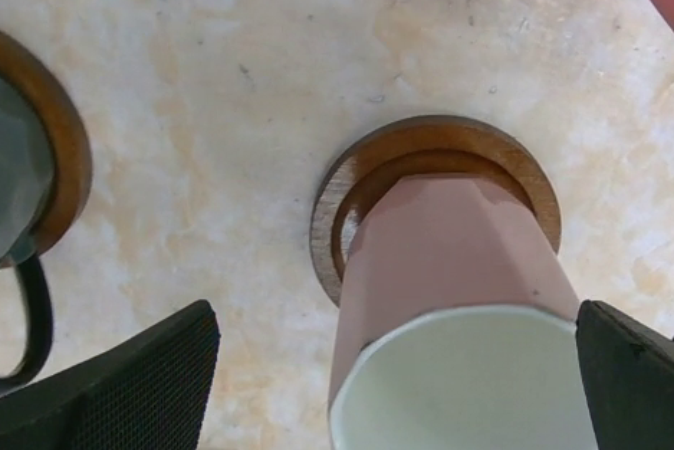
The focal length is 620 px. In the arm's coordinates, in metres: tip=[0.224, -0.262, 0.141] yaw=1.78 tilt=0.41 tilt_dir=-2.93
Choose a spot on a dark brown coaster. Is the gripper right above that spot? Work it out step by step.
Dark brown coaster: pixel (430, 144)
Where the gripper would land: (396, 294)
Error right in the image ≈ 0.014 m
Error up in the image ≈ 0.006 m
Image right, in the arm's axes = (cos(yaw), sin(yaw)) = (cos(1.78), sin(1.78)) = (-0.208, 0.978)
Image up, in the arm's axes = (-sin(yaw), cos(yaw)) = (-0.978, -0.208)
Move = error right × image right + error up × image up = 0.014 × (-0.208, 0.978) + 0.006 × (-0.978, -0.208) = (-0.009, 0.012) m
Target = tip + move = (0.224, -0.262) + (-0.009, 0.012) = (0.215, -0.250) m
Length of the move = √((-0.009)² + 0.012²) = 0.015 m
Lined up (within 0.02 m)? 0.015 < 0.02, so yes
